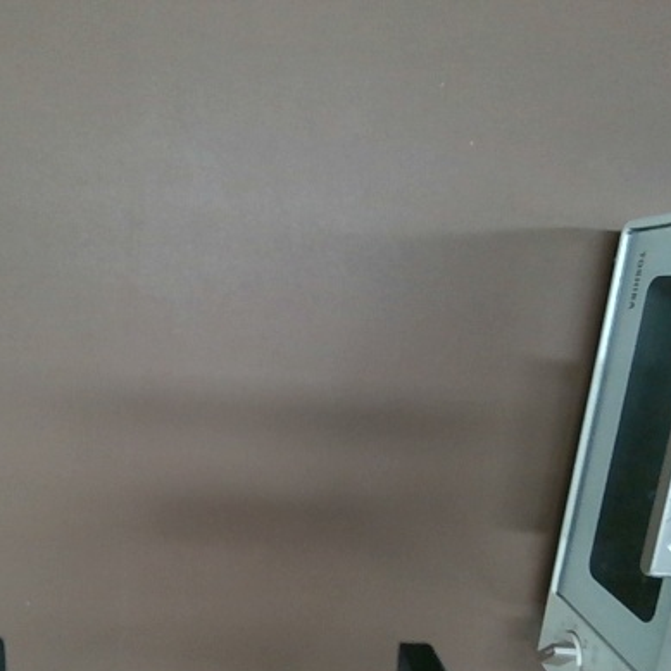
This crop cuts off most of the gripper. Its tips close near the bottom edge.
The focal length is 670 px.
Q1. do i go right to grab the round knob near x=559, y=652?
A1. yes

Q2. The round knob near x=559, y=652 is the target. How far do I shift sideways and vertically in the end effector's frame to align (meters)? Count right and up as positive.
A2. [0.238, -0.171]

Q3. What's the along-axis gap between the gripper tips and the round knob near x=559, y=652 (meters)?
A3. 0.329

